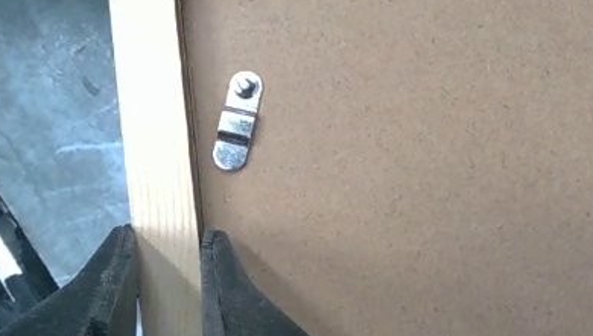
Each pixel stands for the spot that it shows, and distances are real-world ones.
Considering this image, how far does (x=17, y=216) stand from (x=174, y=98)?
0.129m

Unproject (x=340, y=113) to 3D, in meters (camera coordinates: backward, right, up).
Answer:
(-0.162, 0.010, 0.013)

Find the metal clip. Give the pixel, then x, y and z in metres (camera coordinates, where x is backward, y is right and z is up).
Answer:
(239, 122), at (-0.163, -0.015, 0.011)

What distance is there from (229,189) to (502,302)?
7.3 centimetres

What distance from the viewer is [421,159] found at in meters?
0.164

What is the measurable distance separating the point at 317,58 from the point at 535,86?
5.3cm

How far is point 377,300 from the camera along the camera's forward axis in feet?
0.534

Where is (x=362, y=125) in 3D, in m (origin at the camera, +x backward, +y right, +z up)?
(-0.162, 0.015, 0.010)

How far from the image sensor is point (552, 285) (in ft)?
0.569

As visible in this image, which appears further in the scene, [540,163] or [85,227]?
[85,227]

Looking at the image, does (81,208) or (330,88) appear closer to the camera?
(330,88)

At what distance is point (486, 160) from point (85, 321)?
0.111 meters

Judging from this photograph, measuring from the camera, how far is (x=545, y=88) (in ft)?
0.557

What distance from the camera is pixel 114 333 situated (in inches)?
3.33

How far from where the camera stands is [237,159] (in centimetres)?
16.1

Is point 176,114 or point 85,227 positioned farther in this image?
point 85,227

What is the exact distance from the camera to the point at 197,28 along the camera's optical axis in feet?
0.547

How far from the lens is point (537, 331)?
0.174 meters
